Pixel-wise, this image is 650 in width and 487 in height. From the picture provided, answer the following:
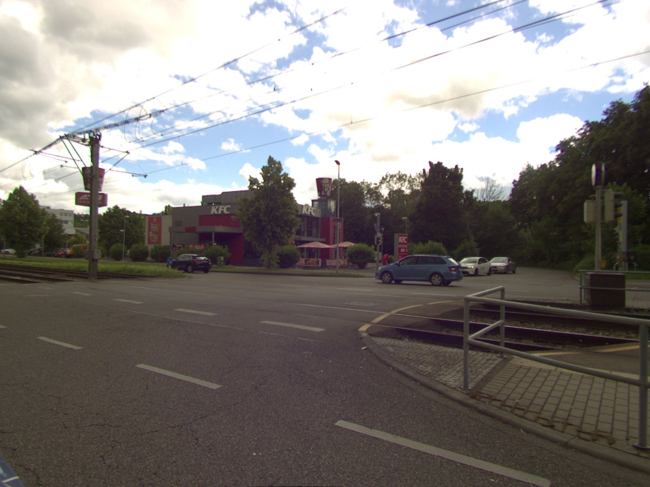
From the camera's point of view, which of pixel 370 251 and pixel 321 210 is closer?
pixel 370 251

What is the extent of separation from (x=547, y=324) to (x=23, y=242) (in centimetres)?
7860

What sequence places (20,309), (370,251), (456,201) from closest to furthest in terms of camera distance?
(20,309) < (370,251) < (456,201)

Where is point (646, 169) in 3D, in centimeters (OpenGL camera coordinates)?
(2743, 621, -3657)

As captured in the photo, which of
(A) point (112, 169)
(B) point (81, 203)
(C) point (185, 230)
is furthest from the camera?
(B) point (81, 203)

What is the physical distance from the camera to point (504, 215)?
67.9 metres

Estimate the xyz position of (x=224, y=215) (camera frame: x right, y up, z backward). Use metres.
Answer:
(-13.39, 3.59, -53.01)

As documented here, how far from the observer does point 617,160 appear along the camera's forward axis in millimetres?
39086

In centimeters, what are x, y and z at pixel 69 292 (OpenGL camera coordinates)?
(-921, -173, -1407)

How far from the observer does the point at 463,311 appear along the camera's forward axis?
32.8ft

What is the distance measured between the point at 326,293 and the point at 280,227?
2025 centimetres

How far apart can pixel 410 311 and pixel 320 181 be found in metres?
50.0

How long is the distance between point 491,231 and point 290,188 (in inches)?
1773

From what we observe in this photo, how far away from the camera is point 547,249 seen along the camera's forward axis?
5265 cm

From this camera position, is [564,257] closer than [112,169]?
No

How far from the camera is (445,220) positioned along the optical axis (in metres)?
54.0

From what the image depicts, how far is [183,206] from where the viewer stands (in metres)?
60.3

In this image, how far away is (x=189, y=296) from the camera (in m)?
12.7

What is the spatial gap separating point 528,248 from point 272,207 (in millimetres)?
42289

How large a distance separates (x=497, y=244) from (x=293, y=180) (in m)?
43.9

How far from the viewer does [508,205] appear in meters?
73.8

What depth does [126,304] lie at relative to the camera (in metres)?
10.8

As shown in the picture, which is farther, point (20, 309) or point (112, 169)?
point (112, 169)
